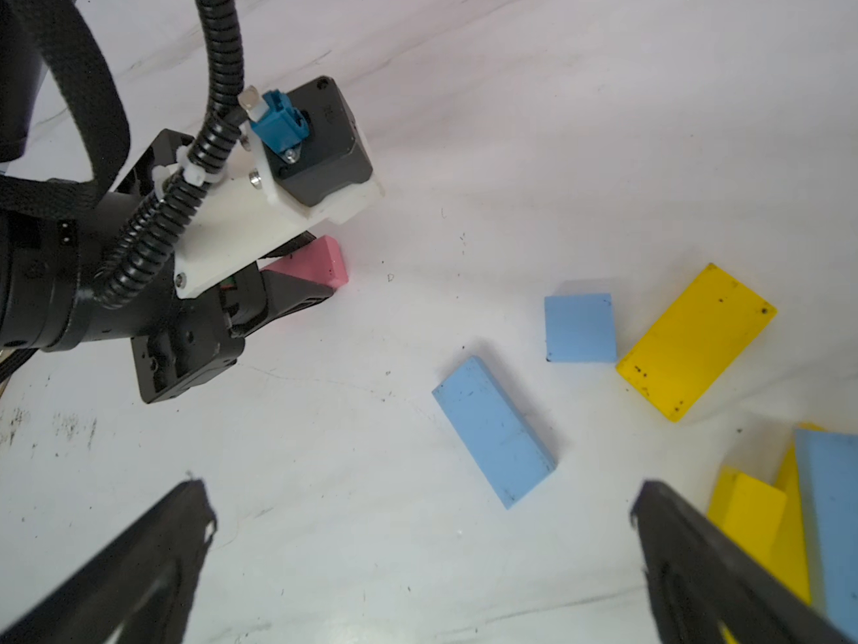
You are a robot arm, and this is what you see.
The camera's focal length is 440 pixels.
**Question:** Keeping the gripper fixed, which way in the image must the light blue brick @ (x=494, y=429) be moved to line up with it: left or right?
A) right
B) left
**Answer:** B

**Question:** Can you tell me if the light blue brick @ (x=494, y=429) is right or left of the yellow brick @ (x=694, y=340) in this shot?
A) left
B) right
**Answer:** A

